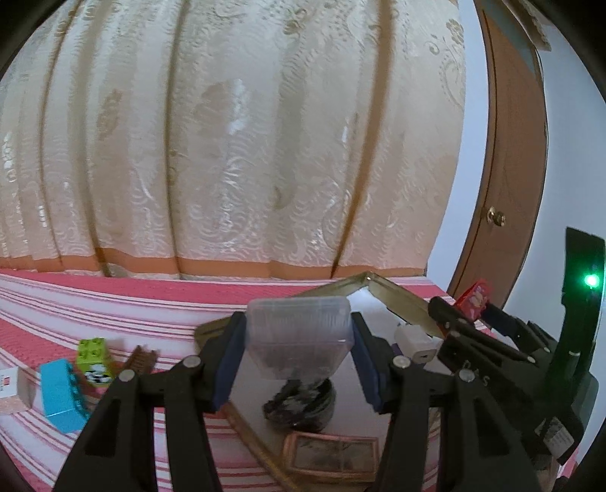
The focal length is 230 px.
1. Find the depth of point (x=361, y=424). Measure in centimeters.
Roughly 16.5 cm.
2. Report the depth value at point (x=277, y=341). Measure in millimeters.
Roughly 99 mm.
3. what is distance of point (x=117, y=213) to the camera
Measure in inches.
Roughly 10.7 in.
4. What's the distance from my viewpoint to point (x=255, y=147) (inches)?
Roughly 11.1 in.
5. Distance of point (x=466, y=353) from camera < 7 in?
Yep.
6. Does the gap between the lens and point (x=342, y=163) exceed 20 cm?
Yep.
